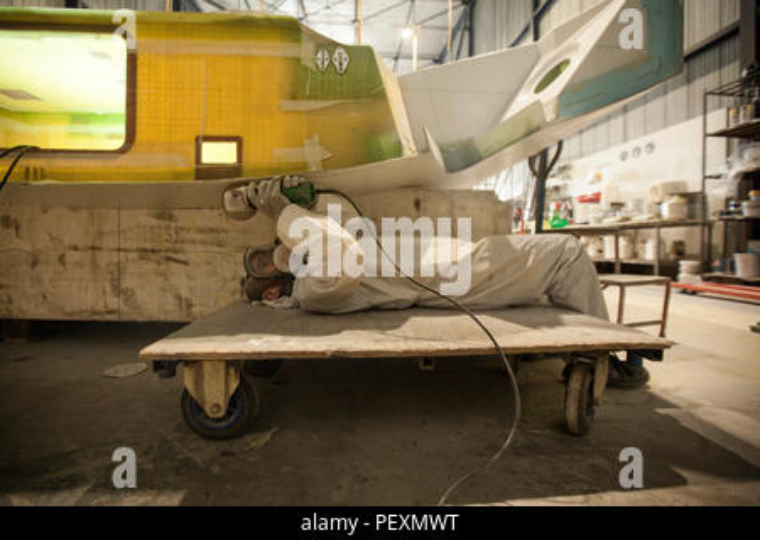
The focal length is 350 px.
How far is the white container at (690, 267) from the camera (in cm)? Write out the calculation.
Edge pixels: (678, 266), (701, 266)
Physical size: about 34.1 cm
Size in pixels = 701 - 678 = 23 px
Distance = focal length * physical size / size in pixels = 350 * 34.1 / 23 = 518.9 cm
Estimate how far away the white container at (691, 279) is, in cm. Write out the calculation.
Edge pixels: (677, 277), (702, 280)
Physical size: about 36.0 cm
Size in pixels = sqrt((702 - 677)^2 + (280 - 277)^2) = 25 px
Distance = focal length * physical size / size in pixels = 350 * 36.0 / 25 = 504.0 cm
